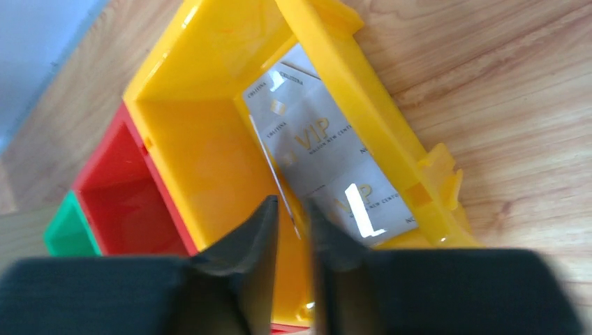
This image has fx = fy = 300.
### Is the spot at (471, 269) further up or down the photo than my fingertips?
down

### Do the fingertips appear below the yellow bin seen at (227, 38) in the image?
yes

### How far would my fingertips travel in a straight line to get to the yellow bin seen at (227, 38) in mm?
92

